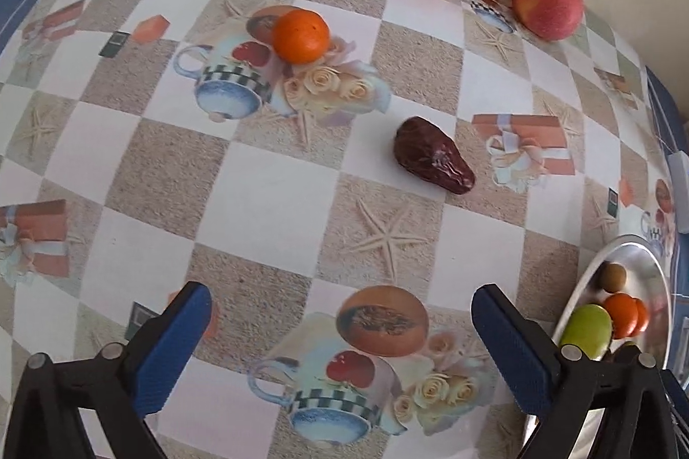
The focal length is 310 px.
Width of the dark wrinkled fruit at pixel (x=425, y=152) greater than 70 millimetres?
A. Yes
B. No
B.
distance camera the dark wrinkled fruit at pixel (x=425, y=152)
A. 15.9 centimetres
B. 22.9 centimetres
A.
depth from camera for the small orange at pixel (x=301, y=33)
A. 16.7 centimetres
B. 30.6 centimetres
A.
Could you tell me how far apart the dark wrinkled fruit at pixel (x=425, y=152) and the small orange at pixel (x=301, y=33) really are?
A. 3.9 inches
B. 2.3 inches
A.
